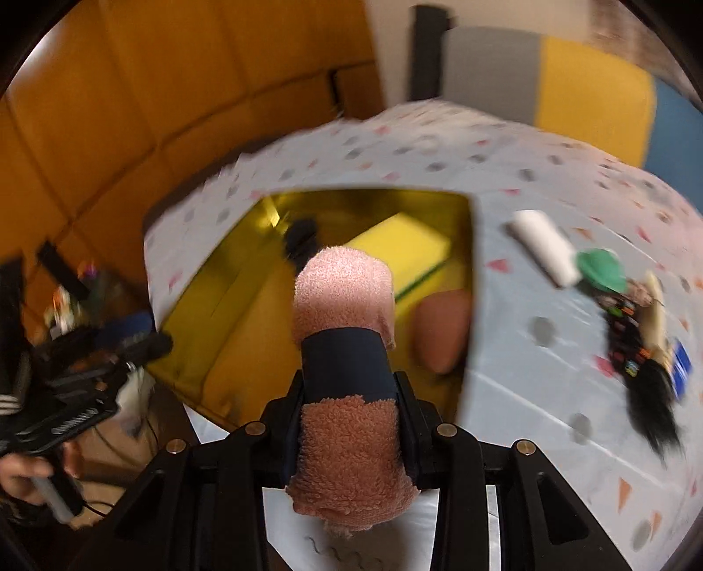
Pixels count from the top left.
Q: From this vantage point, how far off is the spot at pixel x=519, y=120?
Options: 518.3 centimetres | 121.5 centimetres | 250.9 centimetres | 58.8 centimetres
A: 58.8 centimetres
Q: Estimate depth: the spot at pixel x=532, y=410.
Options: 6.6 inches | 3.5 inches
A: 6.6 inches
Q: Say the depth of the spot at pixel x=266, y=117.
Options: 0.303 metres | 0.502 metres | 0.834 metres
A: 0.834 metres
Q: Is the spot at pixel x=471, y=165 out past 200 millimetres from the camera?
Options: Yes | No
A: Yes
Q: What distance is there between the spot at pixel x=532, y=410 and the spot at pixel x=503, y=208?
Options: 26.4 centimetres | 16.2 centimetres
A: 26.4 centimetres
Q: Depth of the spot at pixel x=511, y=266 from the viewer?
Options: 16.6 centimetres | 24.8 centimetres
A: 24.8 centimetres
